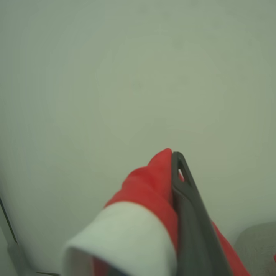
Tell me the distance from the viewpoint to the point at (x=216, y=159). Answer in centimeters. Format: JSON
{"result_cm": 50.5}
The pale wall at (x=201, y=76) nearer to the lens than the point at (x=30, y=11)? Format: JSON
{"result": true}
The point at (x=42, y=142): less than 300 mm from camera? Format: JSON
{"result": false}
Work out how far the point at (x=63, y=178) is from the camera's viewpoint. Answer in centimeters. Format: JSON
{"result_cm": 73.7}
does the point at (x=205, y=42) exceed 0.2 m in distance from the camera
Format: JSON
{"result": true}
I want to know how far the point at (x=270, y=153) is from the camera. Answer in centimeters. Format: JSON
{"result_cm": 44.2}
